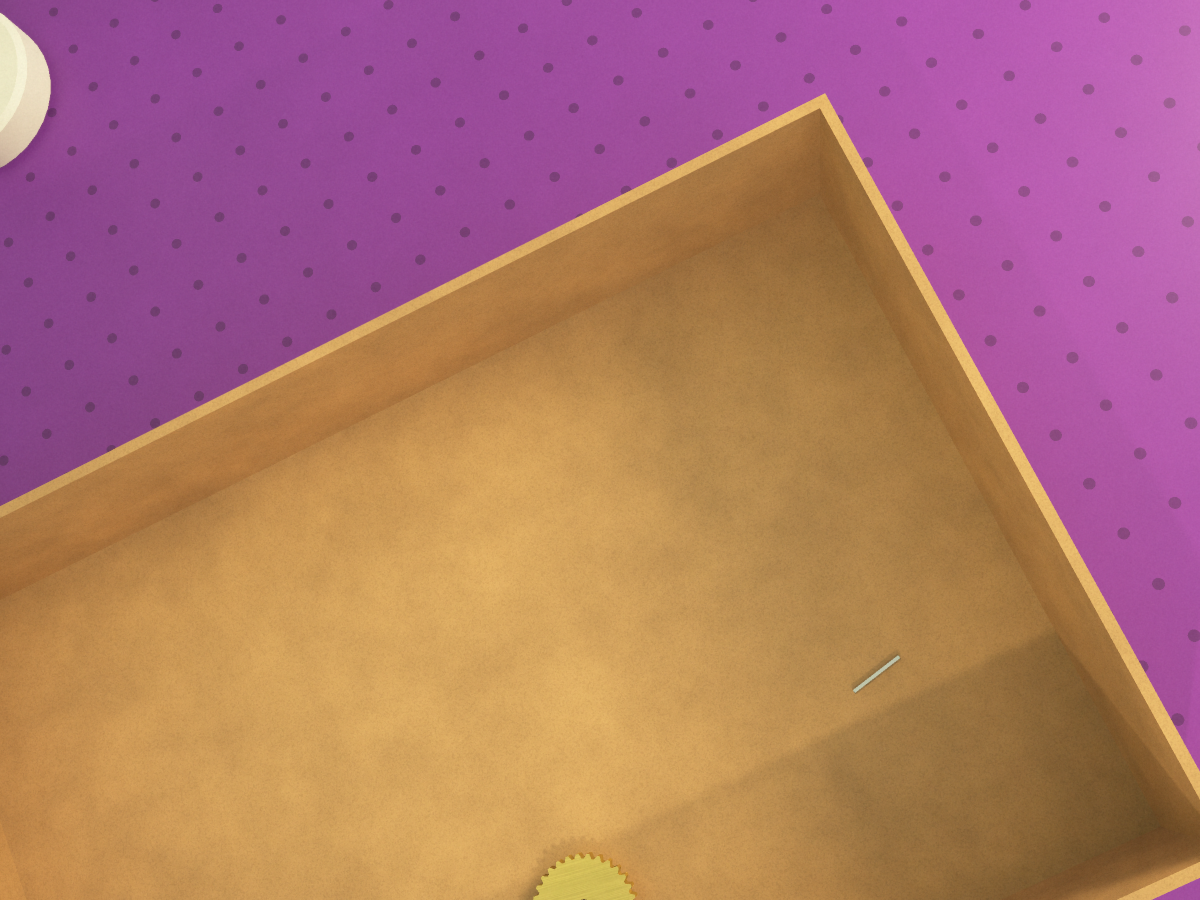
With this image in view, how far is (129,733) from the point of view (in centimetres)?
79.8

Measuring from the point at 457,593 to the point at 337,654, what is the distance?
0.256 ft

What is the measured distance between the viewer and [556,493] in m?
0.785

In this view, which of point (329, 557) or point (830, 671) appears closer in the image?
point (830, 671)

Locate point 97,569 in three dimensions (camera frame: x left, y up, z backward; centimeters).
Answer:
(30.1, -7.1, -82.0)

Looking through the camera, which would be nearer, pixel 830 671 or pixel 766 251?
pixel 830 671

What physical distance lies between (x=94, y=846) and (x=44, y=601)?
0.483 ft

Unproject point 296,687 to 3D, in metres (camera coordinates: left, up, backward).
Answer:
(0.174, -0.137, -0.788)

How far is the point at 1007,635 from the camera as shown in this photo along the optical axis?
73.3 centimetres

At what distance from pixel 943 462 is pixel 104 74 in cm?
58.2

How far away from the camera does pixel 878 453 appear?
761 millimetres

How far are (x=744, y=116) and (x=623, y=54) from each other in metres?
0.085

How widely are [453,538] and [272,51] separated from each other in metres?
0.337

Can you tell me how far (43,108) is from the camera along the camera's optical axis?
878 millimetres

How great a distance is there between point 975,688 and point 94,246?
59.3 centimetres

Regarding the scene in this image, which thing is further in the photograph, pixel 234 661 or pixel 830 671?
pixel 234 661

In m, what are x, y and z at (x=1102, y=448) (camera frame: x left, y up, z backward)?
(-0.274, 0.001, -0.746)

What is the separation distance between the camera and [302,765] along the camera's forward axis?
779 mm

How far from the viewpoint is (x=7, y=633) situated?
821mm

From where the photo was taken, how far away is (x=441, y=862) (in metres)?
0.757

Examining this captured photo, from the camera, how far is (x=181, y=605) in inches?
31.80
